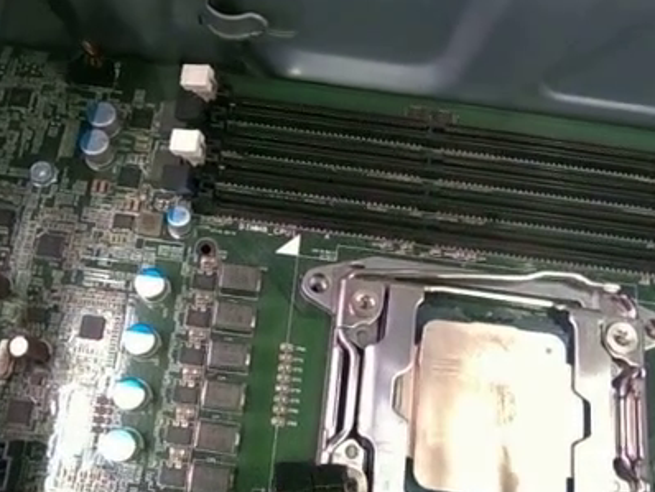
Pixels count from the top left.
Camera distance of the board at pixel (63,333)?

0.17 m

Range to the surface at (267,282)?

0.18 m

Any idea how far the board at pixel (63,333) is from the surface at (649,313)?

0.16 m

